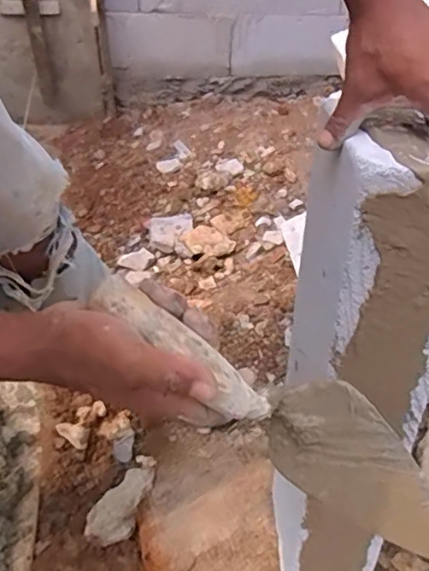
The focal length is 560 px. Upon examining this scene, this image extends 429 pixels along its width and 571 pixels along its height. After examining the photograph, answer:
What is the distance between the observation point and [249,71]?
72.20 inches

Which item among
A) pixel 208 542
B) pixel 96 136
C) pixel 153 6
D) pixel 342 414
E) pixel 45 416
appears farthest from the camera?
pixel 96 136

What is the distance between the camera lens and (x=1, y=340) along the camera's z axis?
14.28 inches

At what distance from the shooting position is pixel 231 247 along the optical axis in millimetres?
1367

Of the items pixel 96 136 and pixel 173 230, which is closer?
pixel 173 230

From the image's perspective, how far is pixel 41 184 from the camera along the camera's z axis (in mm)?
641

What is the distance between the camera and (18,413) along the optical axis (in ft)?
3.775

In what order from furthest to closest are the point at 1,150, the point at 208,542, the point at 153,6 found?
the point at 153,6 → the point at 208,542 → the point at 1,150

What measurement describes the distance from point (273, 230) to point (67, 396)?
59.7cm

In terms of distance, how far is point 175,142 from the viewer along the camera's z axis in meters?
1.673

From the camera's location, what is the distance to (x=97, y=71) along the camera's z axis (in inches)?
66.68

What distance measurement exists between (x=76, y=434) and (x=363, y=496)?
807 millimetres

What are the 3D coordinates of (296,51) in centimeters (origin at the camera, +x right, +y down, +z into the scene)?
(28.2, -79.9, 180.8)

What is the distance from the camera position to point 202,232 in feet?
4.532

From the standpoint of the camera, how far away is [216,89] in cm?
184.1

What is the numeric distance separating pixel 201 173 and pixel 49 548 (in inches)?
36.87

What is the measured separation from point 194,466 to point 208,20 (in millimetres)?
1327

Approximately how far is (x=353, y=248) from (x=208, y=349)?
0.444ft

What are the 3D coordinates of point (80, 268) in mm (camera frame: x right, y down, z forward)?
(-162, -26, 723)

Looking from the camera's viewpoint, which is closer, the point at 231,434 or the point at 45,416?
the point at 231,434

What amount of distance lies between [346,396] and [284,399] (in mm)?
45

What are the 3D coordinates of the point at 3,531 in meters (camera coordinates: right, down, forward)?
(-0.335, 0.396, 1.004)

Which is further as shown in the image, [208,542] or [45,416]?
[45,416]
